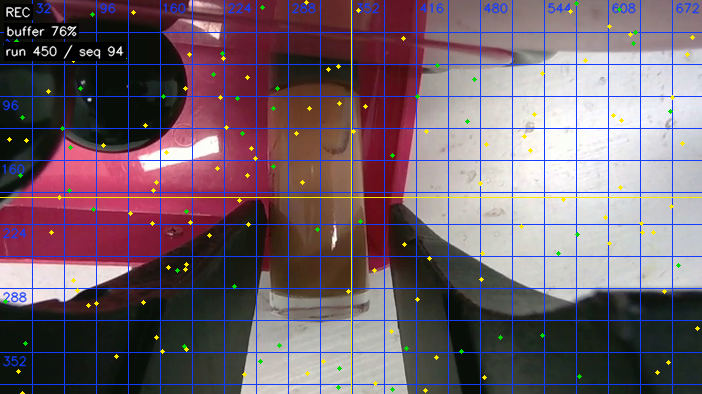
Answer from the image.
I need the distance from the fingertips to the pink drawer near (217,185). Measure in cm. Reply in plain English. That's about 6.4 centimeters.
